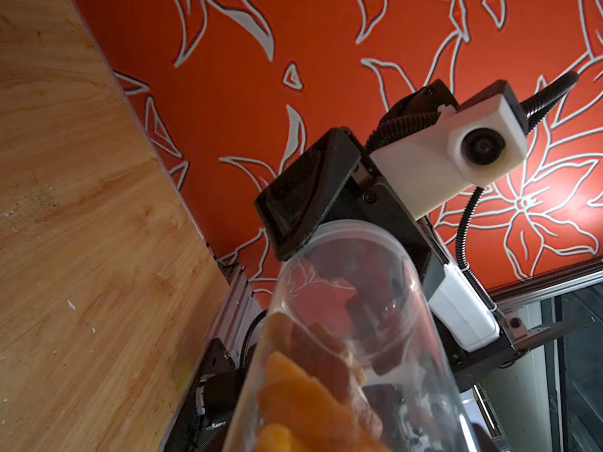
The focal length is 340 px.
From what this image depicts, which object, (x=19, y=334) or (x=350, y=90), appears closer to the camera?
(x=19, y=334)

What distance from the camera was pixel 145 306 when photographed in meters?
0.476

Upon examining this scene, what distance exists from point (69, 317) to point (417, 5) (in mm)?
640

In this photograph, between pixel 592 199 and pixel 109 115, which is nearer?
pixel 109 115

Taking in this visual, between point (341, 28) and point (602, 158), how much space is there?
0.574m

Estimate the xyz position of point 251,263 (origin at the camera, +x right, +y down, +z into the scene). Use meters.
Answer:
(-0.107, 0.083, 0.799)

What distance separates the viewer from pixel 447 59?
1.962ft

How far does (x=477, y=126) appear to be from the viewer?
19.0 cm

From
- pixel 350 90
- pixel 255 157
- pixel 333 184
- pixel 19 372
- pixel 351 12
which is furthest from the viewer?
pixel 255 157

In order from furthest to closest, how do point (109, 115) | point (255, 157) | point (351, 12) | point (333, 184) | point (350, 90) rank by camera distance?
point (255, 157)
point (350, 90)
point (351, 12)
point (109, 115)
point (333, 184)

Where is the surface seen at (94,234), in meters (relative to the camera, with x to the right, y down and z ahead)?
(-0.240, 0.012, 0.440)

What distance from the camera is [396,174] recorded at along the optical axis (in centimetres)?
23.0

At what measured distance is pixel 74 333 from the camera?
1.217 ft

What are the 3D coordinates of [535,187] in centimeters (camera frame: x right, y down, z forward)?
(49.5, -7.6, 66.8)

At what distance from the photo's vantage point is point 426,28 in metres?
0.584

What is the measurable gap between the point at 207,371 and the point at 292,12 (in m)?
0.563

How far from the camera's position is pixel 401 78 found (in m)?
0.618

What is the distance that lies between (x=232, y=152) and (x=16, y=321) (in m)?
0.446

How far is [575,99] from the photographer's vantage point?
1.956 ft

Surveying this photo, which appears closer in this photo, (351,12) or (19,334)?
(19,334)

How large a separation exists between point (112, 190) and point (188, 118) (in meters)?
0.243

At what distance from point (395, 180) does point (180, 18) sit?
554 mm

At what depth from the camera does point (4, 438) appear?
0.942 feet
